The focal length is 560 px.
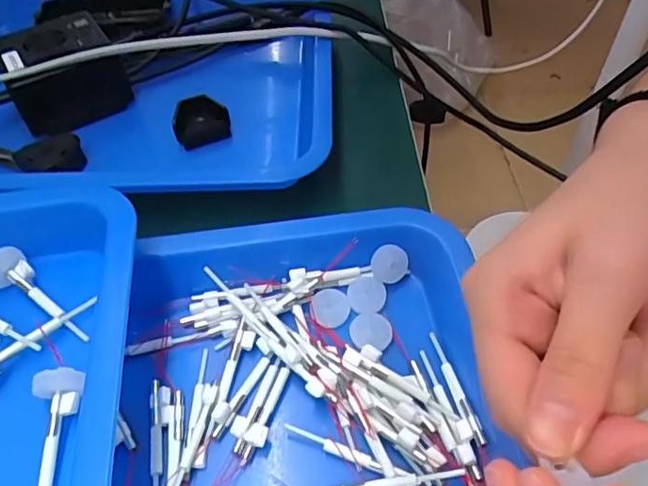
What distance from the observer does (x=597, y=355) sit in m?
0.15

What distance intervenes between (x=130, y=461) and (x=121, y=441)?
1.1 centimetres

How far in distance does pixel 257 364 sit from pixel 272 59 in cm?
30.0

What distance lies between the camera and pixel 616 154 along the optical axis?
0.639 ft

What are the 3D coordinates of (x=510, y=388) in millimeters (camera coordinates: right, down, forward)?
(56, 44, 171)

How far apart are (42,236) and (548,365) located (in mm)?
249

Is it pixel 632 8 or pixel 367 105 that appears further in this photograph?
pixel 632 8

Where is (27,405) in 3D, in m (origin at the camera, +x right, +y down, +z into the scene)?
(-0.126, 0.069, 0.245)

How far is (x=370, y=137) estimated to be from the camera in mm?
467

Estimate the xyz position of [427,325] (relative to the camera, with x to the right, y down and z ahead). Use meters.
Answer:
(0.055, 0.043, 0.298)

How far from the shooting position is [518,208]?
136.8 cm

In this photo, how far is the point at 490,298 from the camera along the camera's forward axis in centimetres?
17.6

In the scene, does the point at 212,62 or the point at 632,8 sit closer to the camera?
the point at 212,62

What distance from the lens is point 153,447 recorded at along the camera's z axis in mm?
262

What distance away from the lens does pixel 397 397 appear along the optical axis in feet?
0.87

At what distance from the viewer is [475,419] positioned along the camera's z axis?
0.25 m

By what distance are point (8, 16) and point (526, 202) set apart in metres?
1.18

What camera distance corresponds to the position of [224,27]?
461 millimetres

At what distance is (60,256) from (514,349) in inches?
9.18

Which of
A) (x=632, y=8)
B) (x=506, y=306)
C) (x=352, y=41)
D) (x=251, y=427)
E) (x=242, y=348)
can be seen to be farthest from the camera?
(x=632, y=8)

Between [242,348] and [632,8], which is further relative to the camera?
[632,8]

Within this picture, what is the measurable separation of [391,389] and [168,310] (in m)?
0.13

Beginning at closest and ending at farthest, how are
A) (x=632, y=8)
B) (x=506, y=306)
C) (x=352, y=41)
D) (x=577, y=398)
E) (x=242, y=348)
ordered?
1. (x=577, y=398)
2. (x=506, y=306)
3. (x=242, y=348)
4. (x=352, y=41)
5. (x=632, y=8)
